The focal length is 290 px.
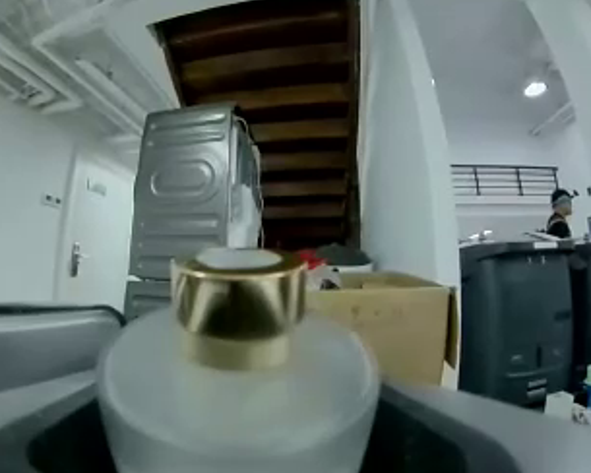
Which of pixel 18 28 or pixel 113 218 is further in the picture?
pixel 113 218

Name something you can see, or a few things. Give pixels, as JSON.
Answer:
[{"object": "dark bin", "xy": [529, 316]}, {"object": "bottle", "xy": [241, 450]}]

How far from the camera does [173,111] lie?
126.8 centimetres

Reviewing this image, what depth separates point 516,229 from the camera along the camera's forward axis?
5.786 m

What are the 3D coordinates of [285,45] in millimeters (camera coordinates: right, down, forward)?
(-28, -1243, 1719)

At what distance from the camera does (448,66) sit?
4616 mm

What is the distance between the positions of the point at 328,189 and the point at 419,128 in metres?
1.375

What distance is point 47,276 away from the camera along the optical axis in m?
1.999

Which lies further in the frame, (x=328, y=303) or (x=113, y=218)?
(x=113, y=218)

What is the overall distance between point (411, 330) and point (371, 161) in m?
1.684

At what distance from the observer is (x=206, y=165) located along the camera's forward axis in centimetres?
121.3

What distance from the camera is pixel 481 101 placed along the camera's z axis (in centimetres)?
547.3

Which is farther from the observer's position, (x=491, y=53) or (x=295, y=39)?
(x=491, y=53)

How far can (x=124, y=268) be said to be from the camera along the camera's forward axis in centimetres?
308.3

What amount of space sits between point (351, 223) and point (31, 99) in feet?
9.964

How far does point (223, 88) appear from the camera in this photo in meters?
1.905

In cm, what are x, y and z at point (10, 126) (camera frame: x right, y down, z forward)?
(-218.5, -87.4, 155.3)

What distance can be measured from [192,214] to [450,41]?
5113mm
